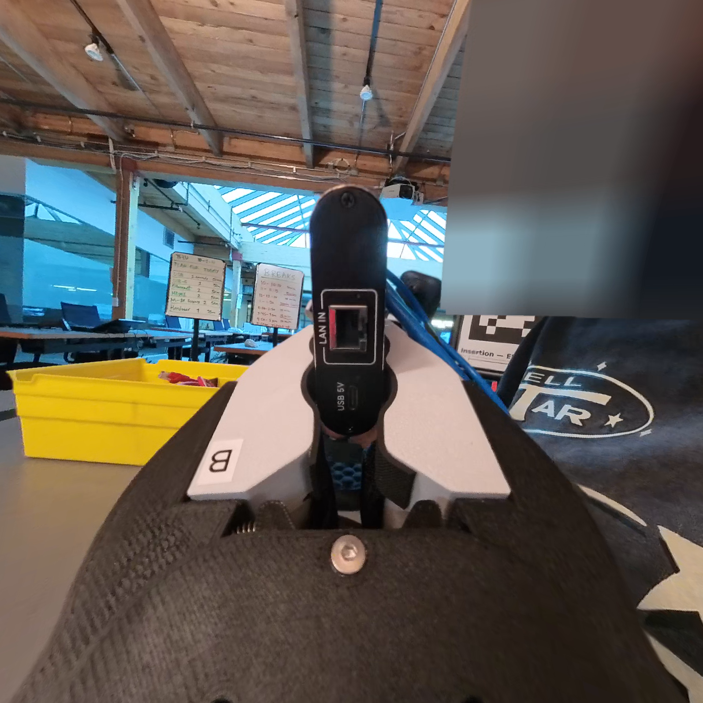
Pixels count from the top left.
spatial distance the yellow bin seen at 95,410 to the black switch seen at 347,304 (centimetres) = 39
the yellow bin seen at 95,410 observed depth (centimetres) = 33
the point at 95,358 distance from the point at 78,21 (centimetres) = 298
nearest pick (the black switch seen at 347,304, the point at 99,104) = black switch seen at 347,304
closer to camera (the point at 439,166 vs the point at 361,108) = point at 361,108
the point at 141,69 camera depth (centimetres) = 302
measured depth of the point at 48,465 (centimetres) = 33
